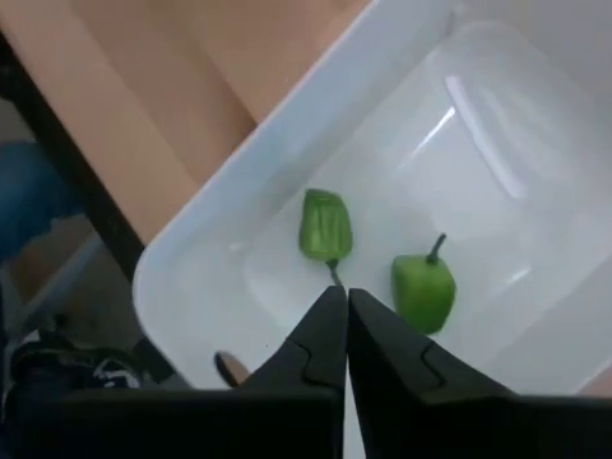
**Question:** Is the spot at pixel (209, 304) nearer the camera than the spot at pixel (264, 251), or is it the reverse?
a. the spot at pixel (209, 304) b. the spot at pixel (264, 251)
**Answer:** a

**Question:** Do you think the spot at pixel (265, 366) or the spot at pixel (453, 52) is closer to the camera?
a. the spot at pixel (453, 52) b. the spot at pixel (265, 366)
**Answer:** b

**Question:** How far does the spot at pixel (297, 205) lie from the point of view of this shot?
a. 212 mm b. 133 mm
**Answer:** a

